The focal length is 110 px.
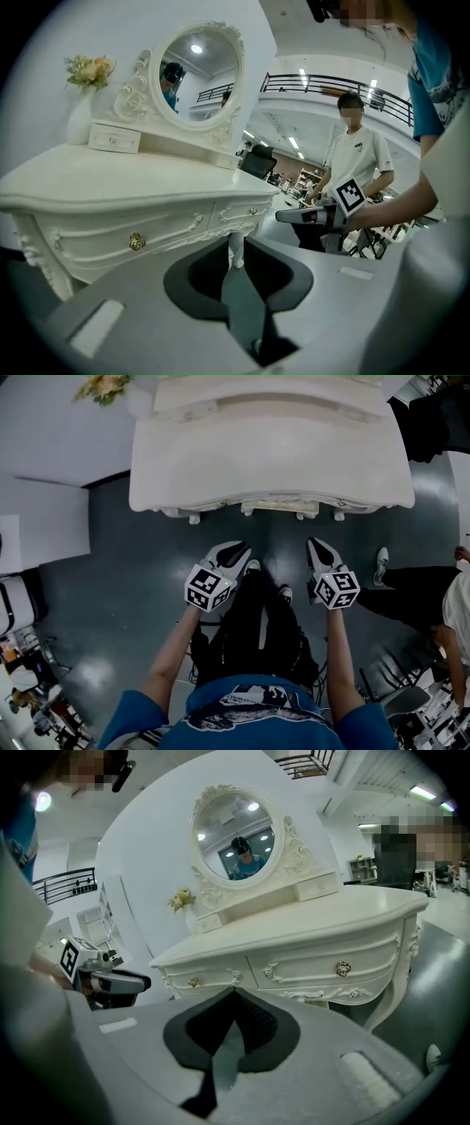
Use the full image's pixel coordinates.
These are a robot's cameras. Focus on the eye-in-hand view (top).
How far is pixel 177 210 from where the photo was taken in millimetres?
215

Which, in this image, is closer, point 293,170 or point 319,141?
point 319,141

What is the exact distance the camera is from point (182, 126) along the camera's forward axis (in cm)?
46.7

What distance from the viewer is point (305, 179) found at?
4.596 metres

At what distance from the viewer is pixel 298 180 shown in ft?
15.615

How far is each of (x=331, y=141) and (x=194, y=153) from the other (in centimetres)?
409.4

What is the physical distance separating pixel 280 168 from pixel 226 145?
195.04 inches

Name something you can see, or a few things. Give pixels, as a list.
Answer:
- person (360,158)
- oval mirror (194,74)

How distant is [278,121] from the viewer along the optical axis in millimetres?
3489

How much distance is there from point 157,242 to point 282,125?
15.406ft

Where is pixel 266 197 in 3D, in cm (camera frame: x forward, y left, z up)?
(52.2, -14.7, -5.7)

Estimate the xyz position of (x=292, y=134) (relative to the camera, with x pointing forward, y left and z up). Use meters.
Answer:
(3.847, -2.164, 2.038)

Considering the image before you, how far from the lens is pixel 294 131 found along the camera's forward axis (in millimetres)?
3619

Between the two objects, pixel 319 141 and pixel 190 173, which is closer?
pixel 190 173

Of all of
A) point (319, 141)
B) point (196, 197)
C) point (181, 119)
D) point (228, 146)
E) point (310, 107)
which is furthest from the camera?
point (319, 141)

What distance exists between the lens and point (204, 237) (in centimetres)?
33.7

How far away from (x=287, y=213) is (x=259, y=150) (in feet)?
4.671

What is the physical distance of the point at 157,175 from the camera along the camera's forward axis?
23.2 cm
